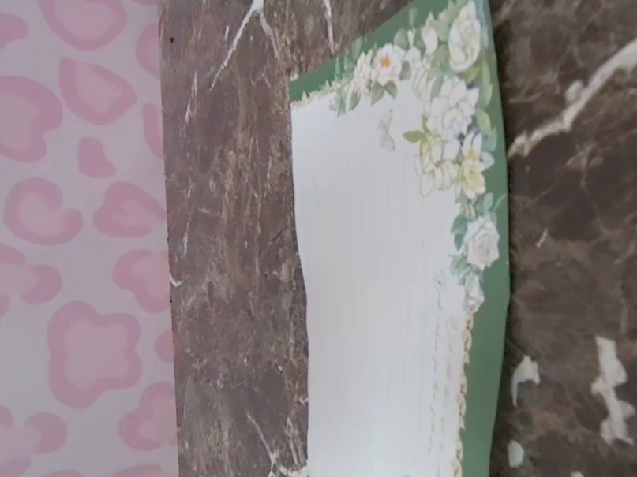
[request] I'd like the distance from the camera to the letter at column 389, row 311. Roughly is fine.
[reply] 174 millimetres
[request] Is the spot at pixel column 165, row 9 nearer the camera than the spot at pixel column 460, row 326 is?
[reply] No
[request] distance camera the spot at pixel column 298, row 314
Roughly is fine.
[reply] 244 millimetres
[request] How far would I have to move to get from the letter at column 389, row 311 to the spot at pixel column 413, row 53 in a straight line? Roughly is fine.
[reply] 76 millimetres
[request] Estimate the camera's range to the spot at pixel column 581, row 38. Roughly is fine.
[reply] 107 millimetres
